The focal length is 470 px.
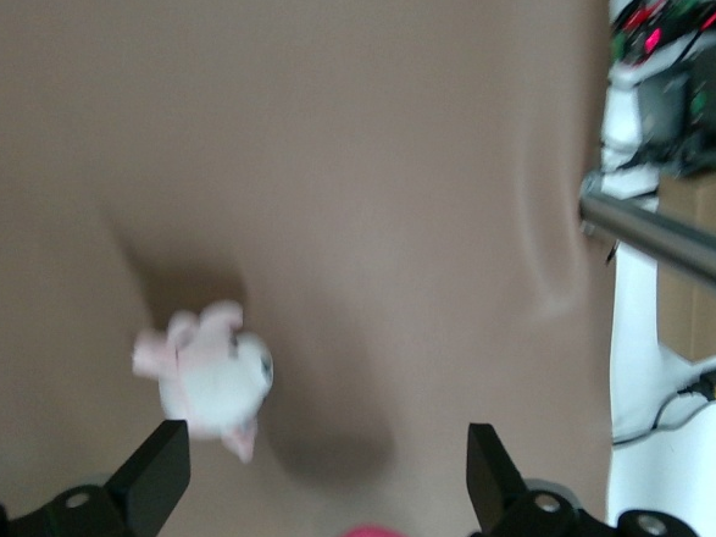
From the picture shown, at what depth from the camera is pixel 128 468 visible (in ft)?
0.40

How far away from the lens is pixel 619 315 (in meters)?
0.70

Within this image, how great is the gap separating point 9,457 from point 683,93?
97.0cm

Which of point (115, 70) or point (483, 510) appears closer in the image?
point (483, 510)

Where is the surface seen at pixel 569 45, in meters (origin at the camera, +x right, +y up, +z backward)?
(0.236, 0.250, -0.528)

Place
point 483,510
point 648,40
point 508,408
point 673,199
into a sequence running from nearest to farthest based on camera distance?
point 483,510
point 648,40
point 673,199
point 508,408

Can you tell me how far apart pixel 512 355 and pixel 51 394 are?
2.054 ft

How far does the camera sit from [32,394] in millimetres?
591

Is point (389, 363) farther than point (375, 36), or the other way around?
point (389, 363)

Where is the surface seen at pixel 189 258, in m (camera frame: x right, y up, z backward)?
(-0.197, 0.012, -0.551)

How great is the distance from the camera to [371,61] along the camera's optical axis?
49.8 centimetres

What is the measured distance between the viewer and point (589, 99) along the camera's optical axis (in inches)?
22.02

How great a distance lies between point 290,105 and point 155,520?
448 mm

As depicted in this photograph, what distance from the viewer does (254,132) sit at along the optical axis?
50.8cm

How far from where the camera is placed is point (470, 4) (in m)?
0.49

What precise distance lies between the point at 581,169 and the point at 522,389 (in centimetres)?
33.9

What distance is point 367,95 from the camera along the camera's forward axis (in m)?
0.51

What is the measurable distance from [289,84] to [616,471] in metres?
0.85

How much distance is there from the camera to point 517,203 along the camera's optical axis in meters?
0.60

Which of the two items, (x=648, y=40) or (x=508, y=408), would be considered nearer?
(x=648, y=40)

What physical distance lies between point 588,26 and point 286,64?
0.34 m

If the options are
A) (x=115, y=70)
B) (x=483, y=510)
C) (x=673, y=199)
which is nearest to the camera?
(x=483, y=510)

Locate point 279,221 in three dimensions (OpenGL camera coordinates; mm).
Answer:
(-91, 55, -552)
